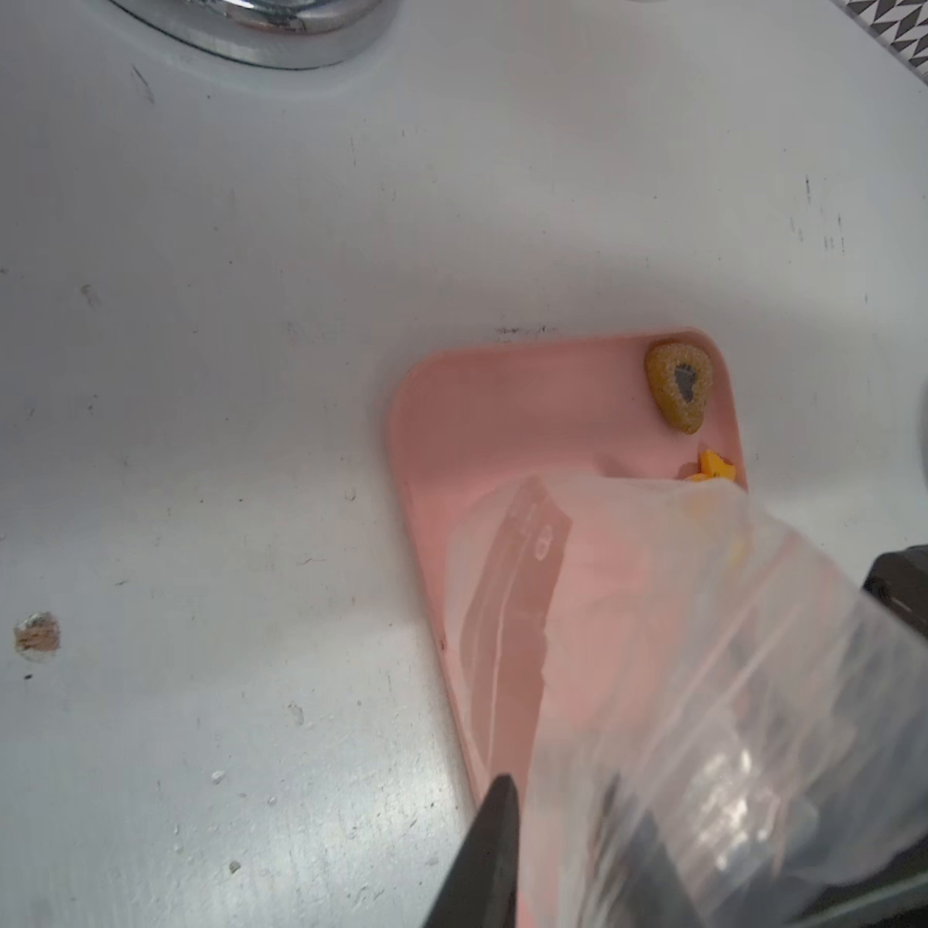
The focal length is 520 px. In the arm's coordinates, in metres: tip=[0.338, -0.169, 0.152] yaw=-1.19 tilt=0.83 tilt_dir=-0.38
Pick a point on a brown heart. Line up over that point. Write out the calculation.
Brown heart: at (681, 384)
Going straight down, the gripper lands at: (324, 656)
Gap right in the image ~ 0.197 m
Gap up in the image ~ 0.131 m
Image right, in the arm's axes = (cos(yaw), sin(yaw)) = (cos(-1.19), sin(-1.19)) = (0.372, -0.928)
Image up, in the arm's axes = (-sin(yaw), cos(yaw)) = (0.928, 0.372)
Move = gap right * image right + gap up * image up = 0.197 * (0.372, -0.928) + 0.131 * (0.928, 0.372) = (0.195, -0.134) m
New position = tip + move = (0.338, -0.169) + (0.195, -0.134) = (0.533, -0.303) m
Length of the move = sqrt(0.195**2 + (-0.134)**2) = 0.237 m
Already lined up (within 0.02 m)? 0.237 >= 0.02, so no
